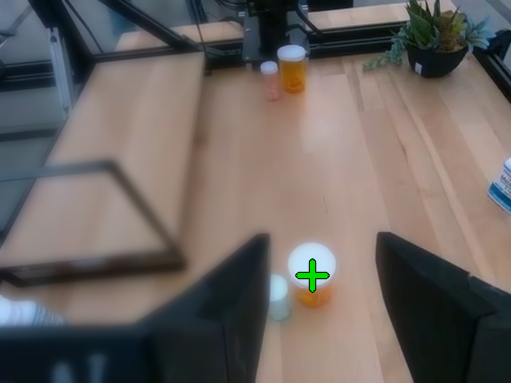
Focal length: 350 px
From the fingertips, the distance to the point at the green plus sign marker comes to 21.7cm.
